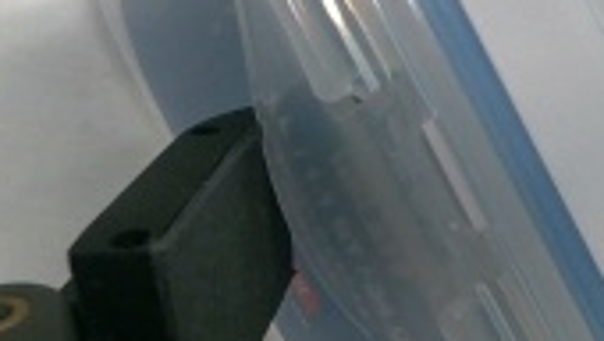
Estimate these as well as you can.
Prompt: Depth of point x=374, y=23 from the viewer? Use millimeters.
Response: 71 mm

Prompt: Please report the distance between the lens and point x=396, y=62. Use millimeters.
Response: 71 mm

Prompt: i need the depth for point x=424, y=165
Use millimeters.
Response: 72 mm

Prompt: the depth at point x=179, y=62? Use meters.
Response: 0.113 m

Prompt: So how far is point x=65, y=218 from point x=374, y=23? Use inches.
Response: 2.7 in

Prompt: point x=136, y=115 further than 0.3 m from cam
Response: No

